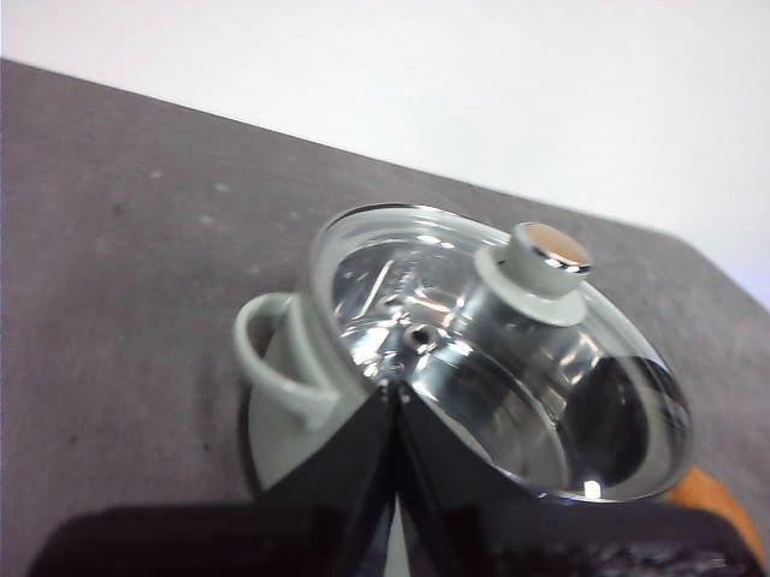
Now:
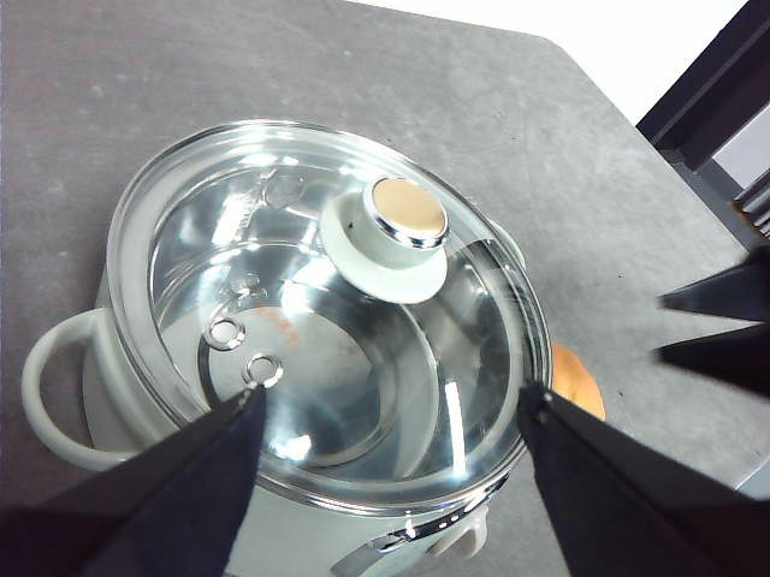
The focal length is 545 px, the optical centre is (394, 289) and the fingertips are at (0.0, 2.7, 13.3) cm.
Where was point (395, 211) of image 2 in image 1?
[545, 244]
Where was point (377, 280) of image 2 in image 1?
[524, 302]
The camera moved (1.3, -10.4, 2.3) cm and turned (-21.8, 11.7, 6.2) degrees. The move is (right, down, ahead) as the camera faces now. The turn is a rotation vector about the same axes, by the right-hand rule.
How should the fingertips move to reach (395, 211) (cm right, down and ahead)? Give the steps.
Same point in image 1: (545, 244)
Lens distortion: small
Without the rotation = (545, 244) rotated by (21.8, -11.7, -6.2) degrees = (421, 11)
Disparity in y = 11 − 211 = -200 px
Pixels from centre = 11 − 289 = -278 px
Depth = (focal length × move down − pixels from centre × move ahead) ÷ disparity = (545 × (-10.4) − (-278) × 2.3) ÷ (-200) = (-5668 − (-639.4)) ÷ (-200) = -5028.6 ÷ (-200) = 25.1 cm
Right of the camera = (x − centre x) × depth ÷ focal length = (395 − 394) × 25.1 ÷ 545 = 0.0 cm
Down from the camera = (y − centre y) × depth ÷ focal length = (211 − 289) × 25.1 ÷ 545 = -3.6 cm
From the fingertips = (right, down, depth) − fingertips = (0.0, -3.6, 25.1) − (0.0, 2.7, 13.3) = (0.0, -6.3, 11.8) cm
Is that point where the fingertips would close? no
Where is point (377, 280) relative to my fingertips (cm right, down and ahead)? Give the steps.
Same point in image 1: (524, 302)
Lens distortion: small
Without the rotation = (524, 302) rotated by (21.8, -11.7, -6.2) degrees = (403, 79)
Disparity in y = 79 − 280 = -201 px
Pixels from centre = 79 − 289 = -210 px
Depth = (focal length × move down − pixels from centre × move ahead) ÷ disparity = (545 × (-10.4) − (-210) × 2.3) ÷ (-201) = (-5668 − (-483)) ÷ (-201) = -5185 ÷ (-201) = 25.8 cm
Right of the camera = (x − centre x) × depth ÷ focal length = (377 − 394) × 25.8 ÷ 545 = -0.8 cm
Down from the camera = (y − centre y) × depth ÷ focal length = (280 − 289) × 25.8 ÷ 545 = -0.4 cm
From the fingertips = (right, down, depth) − fingertips = (-0.8, -0.4, 25.8) − (0.0, 2.7, 13.3) = (-0.8, -3.1, 12.5) cm
Is that point where the fingertips would close? no
